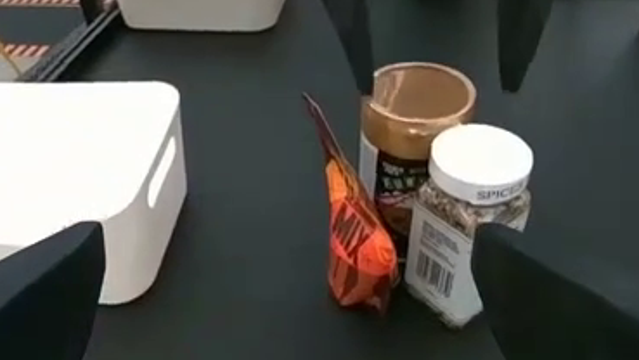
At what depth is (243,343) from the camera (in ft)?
1.051

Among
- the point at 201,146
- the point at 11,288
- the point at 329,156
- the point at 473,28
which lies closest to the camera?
the point at 11,288

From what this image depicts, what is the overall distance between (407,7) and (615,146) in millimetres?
273

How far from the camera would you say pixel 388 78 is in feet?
1.029

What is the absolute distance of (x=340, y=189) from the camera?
0.322m

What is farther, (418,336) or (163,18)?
(163,18)

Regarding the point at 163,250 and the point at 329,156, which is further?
the point at 163,250

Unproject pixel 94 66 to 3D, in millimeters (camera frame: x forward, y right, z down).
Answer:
(563, -238, -120)

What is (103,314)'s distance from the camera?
1.099ft

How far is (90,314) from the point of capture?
0.317ft

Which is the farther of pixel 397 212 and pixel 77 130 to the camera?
pixel 77 130

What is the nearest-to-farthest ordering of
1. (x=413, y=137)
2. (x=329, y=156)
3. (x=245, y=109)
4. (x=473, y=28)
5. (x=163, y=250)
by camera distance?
1. (x=413, y=137)
2. (x=329, y=156)
3. (x=163, y=250)
4. (x=245, y=109)
5. (x=473, y=28)

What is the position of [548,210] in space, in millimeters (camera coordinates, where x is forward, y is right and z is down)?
(395, 148, 19)

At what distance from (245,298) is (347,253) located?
0.240 ft

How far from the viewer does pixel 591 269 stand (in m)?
0.090

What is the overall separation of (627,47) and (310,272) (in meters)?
0.382

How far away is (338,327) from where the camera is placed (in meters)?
0.328

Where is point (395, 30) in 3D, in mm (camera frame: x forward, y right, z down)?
(590, 76, -155)

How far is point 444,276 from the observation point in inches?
11.97

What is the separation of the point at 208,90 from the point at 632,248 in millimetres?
351

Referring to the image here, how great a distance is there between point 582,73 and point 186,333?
402mm

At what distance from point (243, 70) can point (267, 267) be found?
24.9 cm

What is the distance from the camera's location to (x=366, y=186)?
13.13 inches
